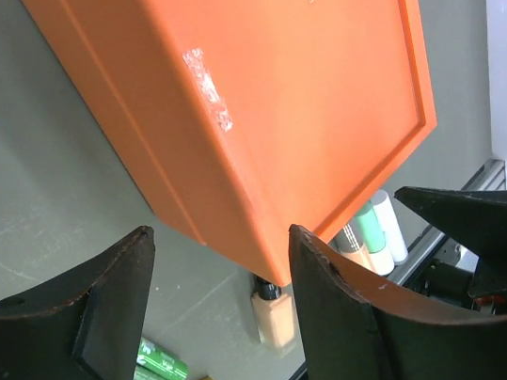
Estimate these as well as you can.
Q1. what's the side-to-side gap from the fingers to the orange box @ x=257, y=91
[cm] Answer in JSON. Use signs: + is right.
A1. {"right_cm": 1.6}

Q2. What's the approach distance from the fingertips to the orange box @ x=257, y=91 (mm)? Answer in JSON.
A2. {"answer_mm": 55}

